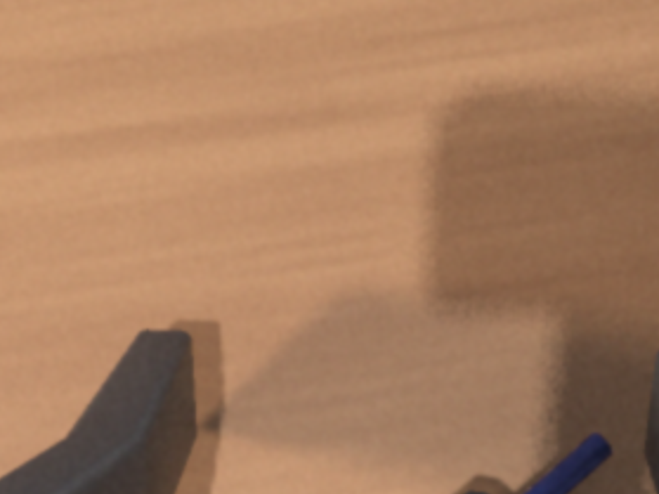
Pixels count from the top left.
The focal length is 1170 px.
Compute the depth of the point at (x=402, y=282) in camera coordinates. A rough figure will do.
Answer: Around 19 cm.
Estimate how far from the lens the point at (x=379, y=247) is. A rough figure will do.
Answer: Around 19 cm.
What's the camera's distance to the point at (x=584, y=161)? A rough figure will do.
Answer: Around 19 cm.
